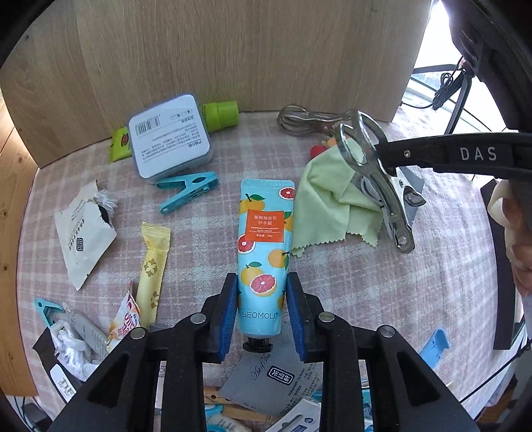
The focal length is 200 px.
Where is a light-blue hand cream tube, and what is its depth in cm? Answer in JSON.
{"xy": [266, 201], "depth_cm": 13.0}
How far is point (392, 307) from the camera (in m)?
0.15
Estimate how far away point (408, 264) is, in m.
0.16
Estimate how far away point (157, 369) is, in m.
0.06
